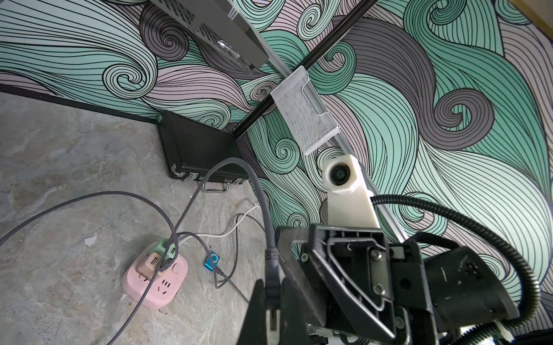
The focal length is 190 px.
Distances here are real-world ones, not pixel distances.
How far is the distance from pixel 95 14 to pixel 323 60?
67.5cm

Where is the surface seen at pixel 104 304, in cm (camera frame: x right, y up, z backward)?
(-28.2, -20.2, -32.4)

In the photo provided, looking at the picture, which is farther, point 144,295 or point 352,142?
point 352,142

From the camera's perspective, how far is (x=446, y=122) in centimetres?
58.7

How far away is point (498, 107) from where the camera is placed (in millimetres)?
532

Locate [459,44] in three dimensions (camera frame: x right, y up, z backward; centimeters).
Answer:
(54.8, 36.3, -56.8)

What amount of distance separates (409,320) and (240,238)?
56.0cm

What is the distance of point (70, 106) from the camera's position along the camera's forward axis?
0.460 meters

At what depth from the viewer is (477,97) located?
1.815 ft

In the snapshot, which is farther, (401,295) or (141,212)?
(141,212)

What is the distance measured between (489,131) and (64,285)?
39.55 inches

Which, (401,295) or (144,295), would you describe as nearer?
(401,295)

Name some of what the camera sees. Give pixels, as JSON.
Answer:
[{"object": "cable plug", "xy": [270, 269]}]

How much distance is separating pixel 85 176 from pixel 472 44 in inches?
40.77

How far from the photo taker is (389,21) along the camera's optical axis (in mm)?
649

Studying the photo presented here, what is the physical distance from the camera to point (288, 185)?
842 millimetres

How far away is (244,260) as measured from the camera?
23.82 inches

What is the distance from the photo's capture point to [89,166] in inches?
16.35
